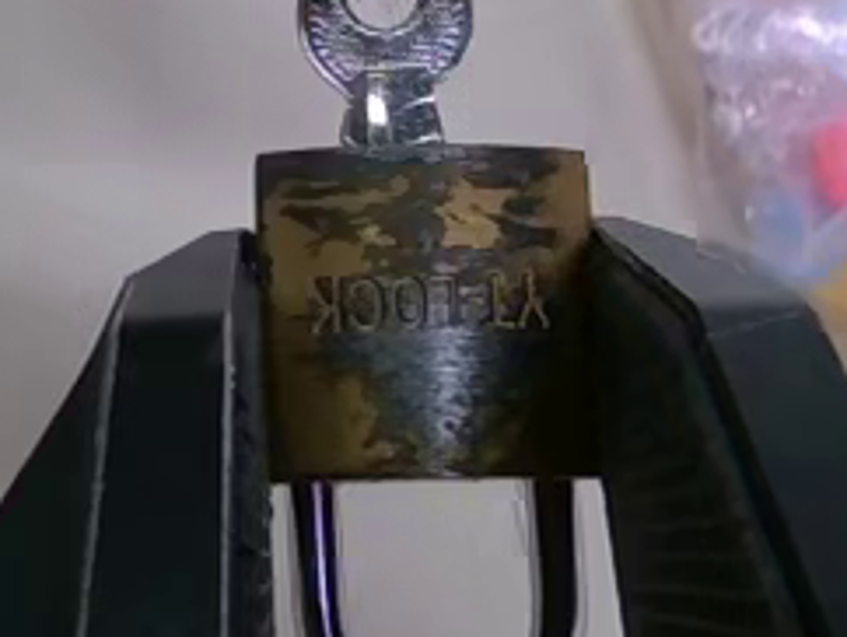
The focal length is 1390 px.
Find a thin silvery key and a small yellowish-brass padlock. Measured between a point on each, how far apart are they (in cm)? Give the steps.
Thin silvery key: at (379, 36), depth ≈ 10.6 cm
Small yellowish-brass padlock: at (418, 302), depth ≈ 9.4 cm
Gap across the image ≈ 2.0 cm
Depth gap = 10.6 − 9.4 = 1.2 cm
Straight-line distance = √(gap across the image² + depth gap²) = √(2.0² + 1.2²) = 2.3 cm
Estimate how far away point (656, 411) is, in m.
0.08
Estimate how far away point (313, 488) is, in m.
0.10
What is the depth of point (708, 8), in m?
0.43
